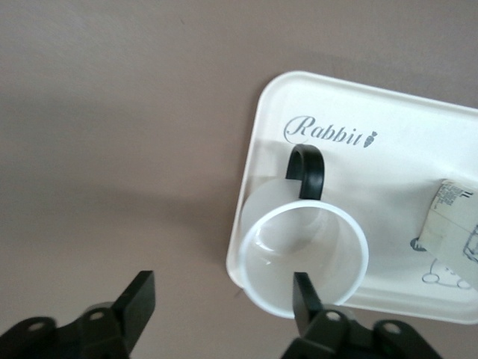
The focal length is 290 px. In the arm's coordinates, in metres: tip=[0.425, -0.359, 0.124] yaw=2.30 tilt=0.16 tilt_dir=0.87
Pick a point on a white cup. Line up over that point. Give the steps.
White cup: pixel (305, 259)
Where the gripper would land: (227, 212)
Offset right in the image ≈ 0.075 m
Offset up in the image ≈ -0.044 m
Image right, in the arm's axes = (cos(yaw), sin(yaw)) = (cos(2.30), sin(2.30)) = (-0.666, 0.746)
Image up, in the arm's axes = (-sin(yaw), cos(yaw)) = (-0.746, -0.666)
Move = offset right × image right + offset up × image up = 0.075 × (-0.666, 0.746) + (-0.044) × (-0.746, -0.666) = (-0.017, 0.085) m
New position = tip + move = (0.425, -0.359) + (-0.017, 0.085) = (0.408, -0.274) m
Distance to move = √((-0.017)² + 0.085²) = 0.087 m
Lined up before the move (within 0.02 m)? 0.087 ≥ 0.02, so no
